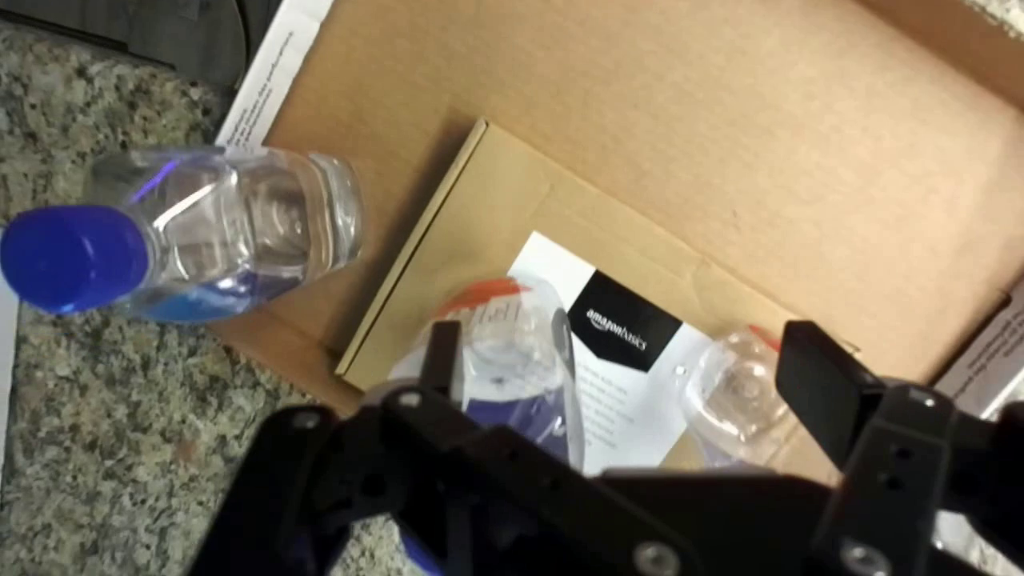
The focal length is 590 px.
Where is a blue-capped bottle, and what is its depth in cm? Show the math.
Location: (211, 226)
Opposite edges: (181, 149), (181, 322)
Size in pixels = 322 − 149 = 173 px
Physical size ≈ 6.2 cm
Distance from the camera = focal length × physical size ÷ size in pixels = 590 × 6.2 ÷ 173 = 21.1 cm
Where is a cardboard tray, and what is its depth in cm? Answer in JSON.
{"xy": [809, 141], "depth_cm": 31.2}
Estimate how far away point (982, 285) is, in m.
0.321
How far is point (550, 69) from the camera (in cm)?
31.4
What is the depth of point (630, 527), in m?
0.075
